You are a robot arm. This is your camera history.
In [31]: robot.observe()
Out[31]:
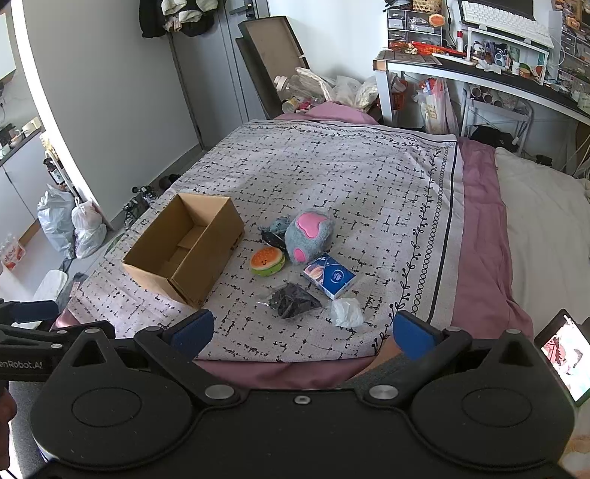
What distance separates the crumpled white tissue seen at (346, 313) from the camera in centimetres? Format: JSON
{"value_cm": 38.0}
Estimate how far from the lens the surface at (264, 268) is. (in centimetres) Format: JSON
{"value_cm": 46.3}
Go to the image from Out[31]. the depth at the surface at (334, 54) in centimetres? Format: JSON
{"value_cm": 113.3}
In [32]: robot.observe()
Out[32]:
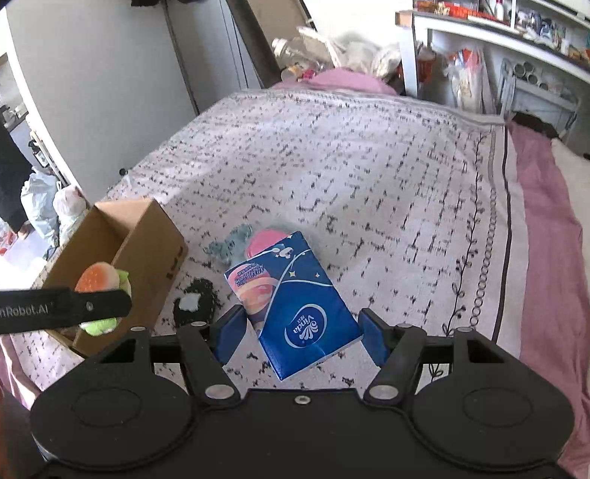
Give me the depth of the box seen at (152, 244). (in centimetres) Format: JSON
{"value_cm": 29.9}
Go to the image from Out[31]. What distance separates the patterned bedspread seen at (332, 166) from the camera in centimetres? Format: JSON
{"value_cm": 69.4}
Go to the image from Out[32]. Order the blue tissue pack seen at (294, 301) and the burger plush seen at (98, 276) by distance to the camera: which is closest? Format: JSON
{"value": "blue tissue pack"}
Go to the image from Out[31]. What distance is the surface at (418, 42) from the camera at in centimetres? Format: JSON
{"value_cm": 81.1}
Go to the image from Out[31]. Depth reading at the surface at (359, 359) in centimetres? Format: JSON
{"value_cm": 35.6}
